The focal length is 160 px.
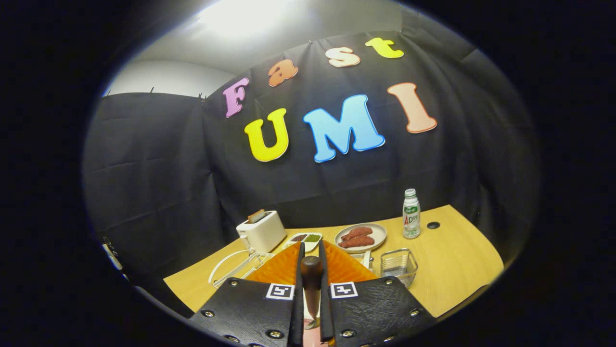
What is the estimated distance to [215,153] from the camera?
990mm

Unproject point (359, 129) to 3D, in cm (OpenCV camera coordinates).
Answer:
(22.1, -27.4, 69.2)

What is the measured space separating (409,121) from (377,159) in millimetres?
276

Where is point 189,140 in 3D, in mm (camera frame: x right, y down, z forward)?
(-895, -327, 852)

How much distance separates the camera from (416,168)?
62.5 cm

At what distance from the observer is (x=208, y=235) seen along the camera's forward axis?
84.2cm

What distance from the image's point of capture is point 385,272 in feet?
0.97

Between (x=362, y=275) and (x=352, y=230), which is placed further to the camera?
(x=352, y=230)

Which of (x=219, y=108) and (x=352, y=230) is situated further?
(x=219, y=108)

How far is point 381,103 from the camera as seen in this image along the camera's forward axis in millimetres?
632

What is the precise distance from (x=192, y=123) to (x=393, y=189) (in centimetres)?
143.0

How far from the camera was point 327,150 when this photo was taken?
2.489 feet

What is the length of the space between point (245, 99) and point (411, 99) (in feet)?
3.30

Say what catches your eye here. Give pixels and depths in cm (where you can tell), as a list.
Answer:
- toaster [262,232]: 58.9 cm
- bright ceiling light [240,19]
- basket [398,266]: 29.0 cm
- bottle [411,214]: 42.2 cm
- spoon [311,282]
- light wooden table [452,260]

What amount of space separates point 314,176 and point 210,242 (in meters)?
0.88

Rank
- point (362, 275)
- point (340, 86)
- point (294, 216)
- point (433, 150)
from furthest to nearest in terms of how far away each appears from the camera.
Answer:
point (294, 216) → point (340, 86) → point (433, 150) → point (362, 275)

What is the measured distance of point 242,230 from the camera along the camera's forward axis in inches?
21.43

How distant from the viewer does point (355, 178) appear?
2.401ft
